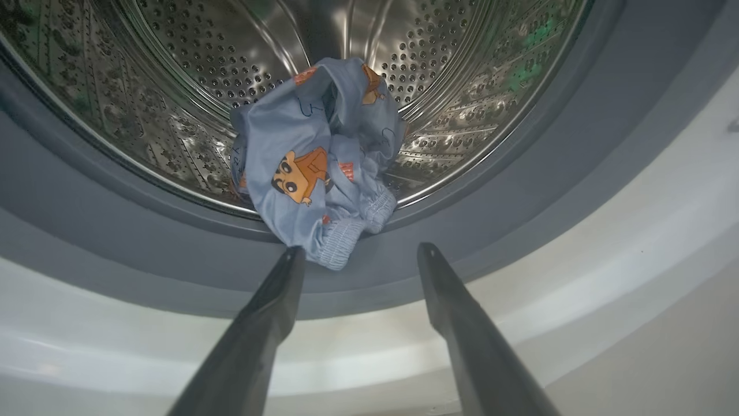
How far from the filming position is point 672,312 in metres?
0.182

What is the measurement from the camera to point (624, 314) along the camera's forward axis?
17.6 centimetres

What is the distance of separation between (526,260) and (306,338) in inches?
5.93

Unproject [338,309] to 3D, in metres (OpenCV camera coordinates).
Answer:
(-0.018, 0.062, 0.165)

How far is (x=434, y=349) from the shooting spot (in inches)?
8.49

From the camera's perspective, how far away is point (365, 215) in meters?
0.216

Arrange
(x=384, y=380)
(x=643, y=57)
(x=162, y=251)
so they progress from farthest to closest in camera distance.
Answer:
(x=384, y=380)
(x=162, y=251)
(x=643, y=57)

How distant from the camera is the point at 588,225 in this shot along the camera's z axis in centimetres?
14.5

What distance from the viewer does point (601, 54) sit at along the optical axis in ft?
0.425

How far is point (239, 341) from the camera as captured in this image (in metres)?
0.066

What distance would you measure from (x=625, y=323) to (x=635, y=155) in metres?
0.143

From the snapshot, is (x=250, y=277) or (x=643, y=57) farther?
(x=250, y=277)

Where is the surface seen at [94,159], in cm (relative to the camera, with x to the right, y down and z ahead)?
(-15.9, -2.7, 15.6)

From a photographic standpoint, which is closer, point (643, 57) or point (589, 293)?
point (643, 57)

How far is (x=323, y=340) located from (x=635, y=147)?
204 millimetres

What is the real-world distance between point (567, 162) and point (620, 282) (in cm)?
9.7

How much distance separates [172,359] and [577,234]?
0.260m

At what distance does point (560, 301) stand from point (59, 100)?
0.331m

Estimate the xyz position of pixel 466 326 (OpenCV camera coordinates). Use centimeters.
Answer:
(2.3, 2.9, 6.6)

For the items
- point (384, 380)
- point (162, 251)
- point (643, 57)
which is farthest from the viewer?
point (384, 380)

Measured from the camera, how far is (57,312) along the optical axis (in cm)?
13.6

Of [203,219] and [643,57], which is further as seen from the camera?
[203,219]

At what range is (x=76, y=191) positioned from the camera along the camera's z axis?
135mm
